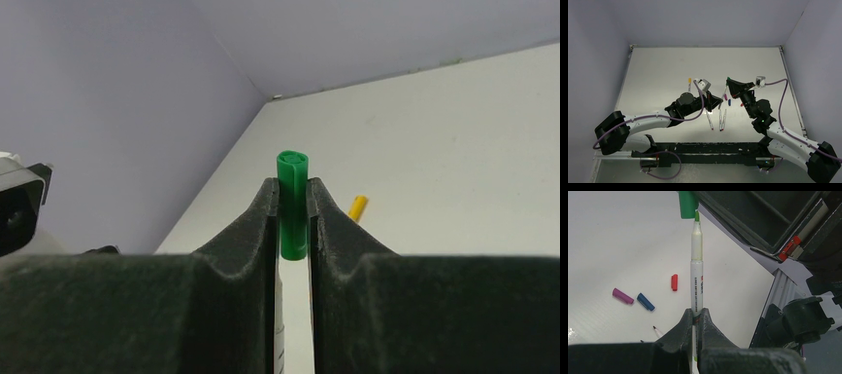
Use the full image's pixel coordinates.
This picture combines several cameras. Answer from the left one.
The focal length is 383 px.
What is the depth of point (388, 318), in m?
0.035
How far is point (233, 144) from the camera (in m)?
0.942
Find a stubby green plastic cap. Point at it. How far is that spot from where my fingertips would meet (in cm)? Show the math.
Where the fingertips would meet: at (294, 186), depth ≈ 15.0 cm
Stubby green plastic cap: at (292, 165), depth ≈ 13.7 cm
Forward = object depth − fingertip depth = 13.7 − 15.0 = -1.3 cm
Right of the fingertips ≈ 0.0 cm
Down from the fingertips ≈ -0.9 cm
Distance = √(forward² + right² + down²) = √((-1.3)² + 0.0² + (-0.9)²) = 1.6 cm
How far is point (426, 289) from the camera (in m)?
0.033
